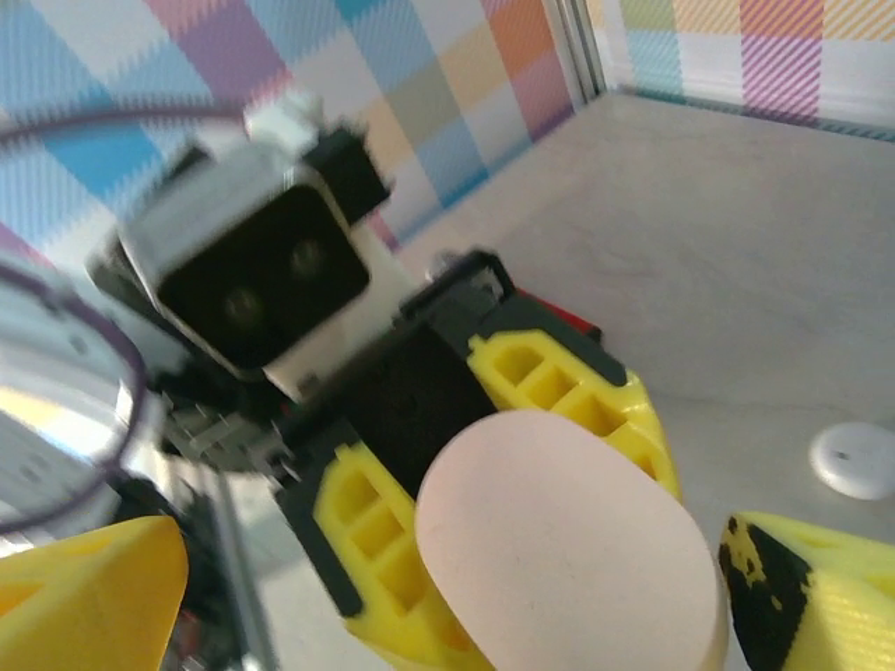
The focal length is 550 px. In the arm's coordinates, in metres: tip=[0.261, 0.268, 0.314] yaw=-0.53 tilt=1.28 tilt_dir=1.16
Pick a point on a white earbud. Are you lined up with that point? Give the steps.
White earbud: pixel (856, 459)
Going straight down, the gripper lands at: (455, 550)
Offset right in the image ~ 0.155 m
Offset up in the image ~ 0.143 m
Image right, in the arm's axes = (cos(yaw), sin(yaw)) = (cos(-0.53), sin(-0.53)) = (0.863, -0.506)
Image up, in the arm's axes = (-sin(yaw), cos(yaw)) = (0.506, 0.863)
Move = offset right * image right + offset up * image up = 0.155 * (0.863, -0.506) + 0.143 * (0.506, 0.863) = (0.206, 0.045) m
Target = tip + move = (0.261, 0.268) + (0.206, 0.045) = (0.467, 0.313) m
Length of the move = sqrt(0.206**2 + 0.045**2) = 0.211 m
Lined up (within 0.02 m)? 0.211 >= 0.02, so no
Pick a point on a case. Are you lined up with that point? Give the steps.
Case: pixel (567, 552)
Going straight down, the gripper lands at: (455, 550)
Offset right in the image ~ 0.019 m
Offset up in the image ~ -0.004 m
Image right, in the arm's axes = (cos(yaw), sin(yaw)) = (cos(-0.53), sin(-0.53)) = (0.863, -0.506)
Image up, in the arm's axes = (-sin(yaw), cos(yaw)) = (0.506, 0.863)
Move = offset right * image right + offset up * image up = 0.019 * (0.863, -0.506) + (-0.004) * (0.506, 0.863) = (0.014, -0.013) m
Target = tip + move = (0.261, 0.268) + (0.014, -0.013) = (0.275, 0.255) m
Length of the move = sqrt(0.014**2 + (-0.013)**2) = 0.019 m
Lined up (within 0.02 m)? 0.019 < 0.02, so yes
